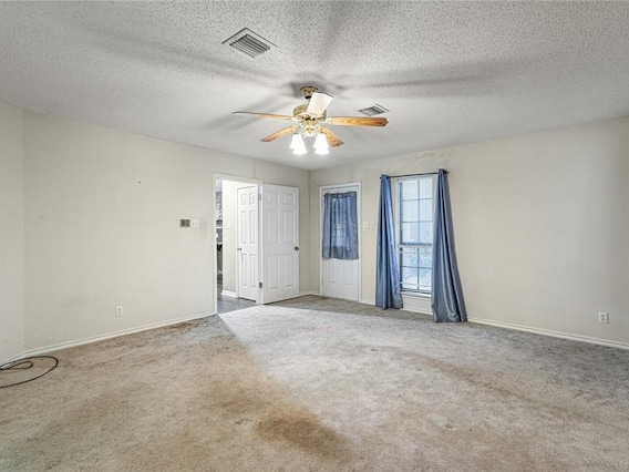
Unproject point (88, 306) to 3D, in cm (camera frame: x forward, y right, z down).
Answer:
(379, -257, 80)

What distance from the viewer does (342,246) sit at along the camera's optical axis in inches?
242

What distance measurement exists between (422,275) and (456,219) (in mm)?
1040

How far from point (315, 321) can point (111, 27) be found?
3.80 meters

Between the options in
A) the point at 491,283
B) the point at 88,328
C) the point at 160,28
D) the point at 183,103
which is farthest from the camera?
the point at 491,283

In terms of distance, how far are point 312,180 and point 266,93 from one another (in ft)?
12.1

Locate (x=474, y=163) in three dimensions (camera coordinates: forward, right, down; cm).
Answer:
(458, 222, -101)

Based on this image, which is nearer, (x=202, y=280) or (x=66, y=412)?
(x=66, y=412)

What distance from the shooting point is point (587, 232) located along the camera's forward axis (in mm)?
3748

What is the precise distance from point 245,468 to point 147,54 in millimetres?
2687

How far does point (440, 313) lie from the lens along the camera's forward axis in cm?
466

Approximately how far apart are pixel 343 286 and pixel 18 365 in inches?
177

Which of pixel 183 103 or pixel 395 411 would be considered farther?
pixel 183 103

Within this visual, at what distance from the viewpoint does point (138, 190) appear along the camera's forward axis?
13.8ft

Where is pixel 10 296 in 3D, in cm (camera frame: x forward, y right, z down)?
(321, -291, 58)

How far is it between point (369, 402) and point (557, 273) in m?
3.04

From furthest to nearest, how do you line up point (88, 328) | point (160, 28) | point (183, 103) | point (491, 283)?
point (491, 283) > point (88, 328) > point (183, 103) > point (160, 28)

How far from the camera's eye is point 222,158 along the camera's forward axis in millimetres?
5121

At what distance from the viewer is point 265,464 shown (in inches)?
71.1

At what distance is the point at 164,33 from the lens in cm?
208

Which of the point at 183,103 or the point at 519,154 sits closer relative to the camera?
the point at 183,103

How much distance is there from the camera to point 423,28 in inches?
78.8

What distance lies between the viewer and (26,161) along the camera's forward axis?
11.1 feet
